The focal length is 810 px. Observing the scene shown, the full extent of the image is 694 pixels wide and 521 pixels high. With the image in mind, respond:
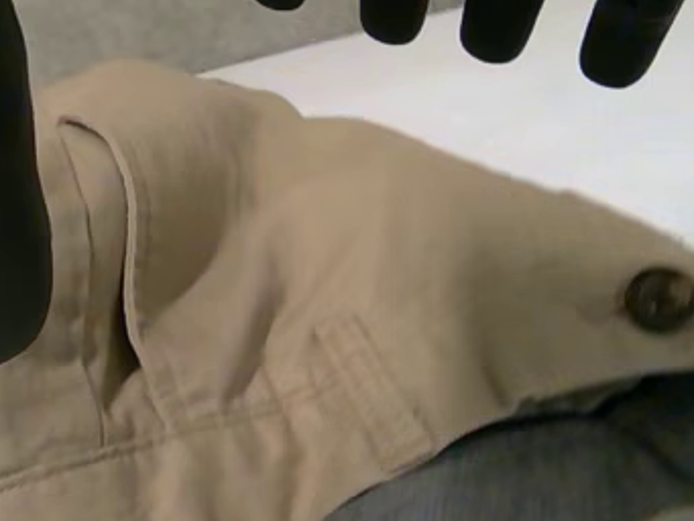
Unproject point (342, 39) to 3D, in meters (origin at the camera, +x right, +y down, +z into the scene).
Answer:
(-0.005, -0.198, 0.746)

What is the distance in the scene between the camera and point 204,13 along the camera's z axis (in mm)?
779

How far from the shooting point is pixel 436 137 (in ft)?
1.565

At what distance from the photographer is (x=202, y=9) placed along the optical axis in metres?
0.776

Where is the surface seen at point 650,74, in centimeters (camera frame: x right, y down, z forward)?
(16.2, -10.0, 46.6)

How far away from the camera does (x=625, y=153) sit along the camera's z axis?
39.4cm

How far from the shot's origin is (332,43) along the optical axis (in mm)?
744

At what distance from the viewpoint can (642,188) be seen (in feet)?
1.188

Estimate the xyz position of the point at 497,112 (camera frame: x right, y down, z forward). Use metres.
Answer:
(0.084, -0.083, 0.481)

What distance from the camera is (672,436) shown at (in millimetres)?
220

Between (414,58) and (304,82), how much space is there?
0.303 ft

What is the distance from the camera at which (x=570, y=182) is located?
0.385 m

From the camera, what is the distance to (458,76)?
0.559 metres
